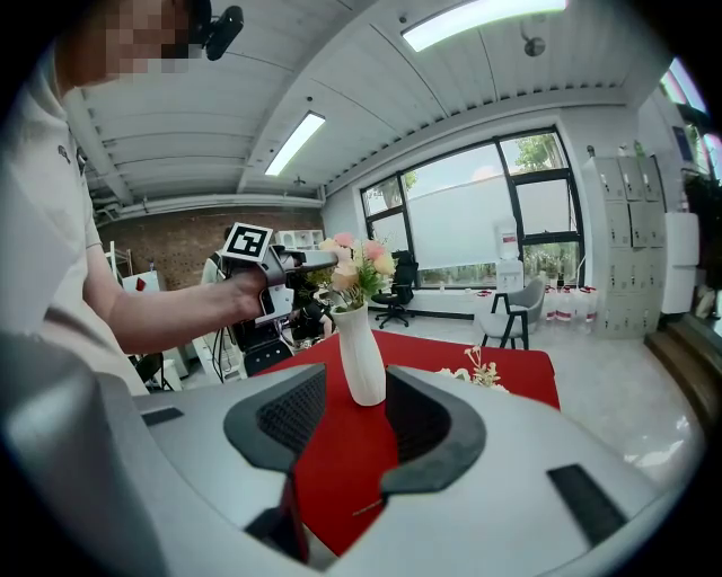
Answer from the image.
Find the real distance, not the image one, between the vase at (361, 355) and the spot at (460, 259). 275.8 centimetres
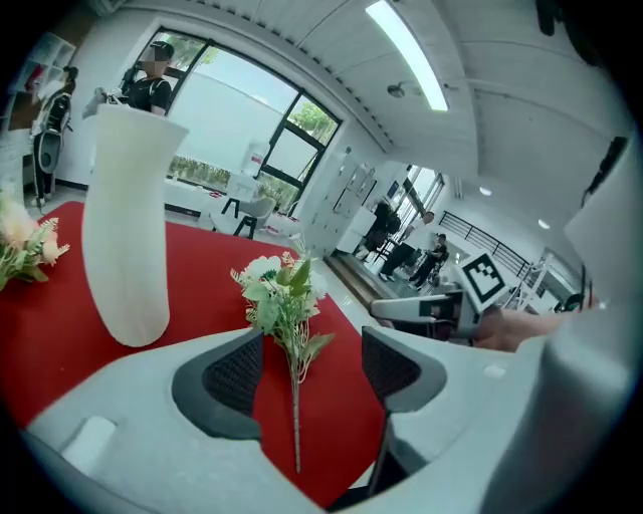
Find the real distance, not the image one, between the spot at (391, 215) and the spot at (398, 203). 149.8 centimetres
